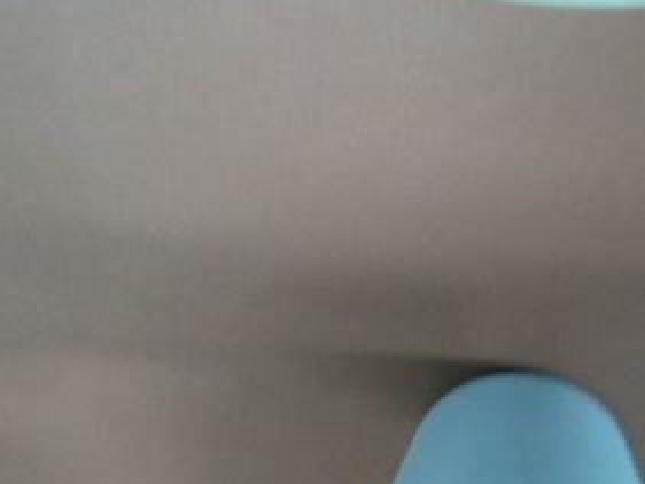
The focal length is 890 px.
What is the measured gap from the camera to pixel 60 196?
227 mm

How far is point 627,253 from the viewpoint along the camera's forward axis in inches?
7.94

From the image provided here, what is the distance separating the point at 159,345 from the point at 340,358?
48mm

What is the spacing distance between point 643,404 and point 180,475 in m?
0.13

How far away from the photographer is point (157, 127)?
21.4 centimetres

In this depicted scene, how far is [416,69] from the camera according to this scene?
0.20 meters

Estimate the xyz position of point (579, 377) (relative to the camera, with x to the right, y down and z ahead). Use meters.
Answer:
(0.065, 0.034, 0.217)

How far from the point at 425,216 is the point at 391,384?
0.05m

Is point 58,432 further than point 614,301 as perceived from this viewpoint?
Yes

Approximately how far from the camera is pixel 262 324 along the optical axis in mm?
231

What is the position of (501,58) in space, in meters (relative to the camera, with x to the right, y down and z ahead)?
(0.039, -0.039, 0.191)

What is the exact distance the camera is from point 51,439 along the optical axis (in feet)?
0.86

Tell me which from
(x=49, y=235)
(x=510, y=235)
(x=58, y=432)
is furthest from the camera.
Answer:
(x=58, y=432)

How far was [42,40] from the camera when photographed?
0.695ft

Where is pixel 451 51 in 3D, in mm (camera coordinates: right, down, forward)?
(28, -40, 193)

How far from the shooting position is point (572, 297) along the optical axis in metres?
0.21

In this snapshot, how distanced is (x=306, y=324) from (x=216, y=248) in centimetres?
2.9

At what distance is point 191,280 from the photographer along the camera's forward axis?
0.753 ft

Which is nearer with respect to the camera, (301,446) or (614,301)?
(614,301)

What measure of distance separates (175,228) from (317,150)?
42 mm

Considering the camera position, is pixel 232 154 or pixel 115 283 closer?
pixel 232 154

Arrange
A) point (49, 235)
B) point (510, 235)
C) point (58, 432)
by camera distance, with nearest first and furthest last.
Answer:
1. point (510, 235)
2. point (49, 235)
3. point (58, 432)

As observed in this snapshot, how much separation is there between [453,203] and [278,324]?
5.6 centimetres
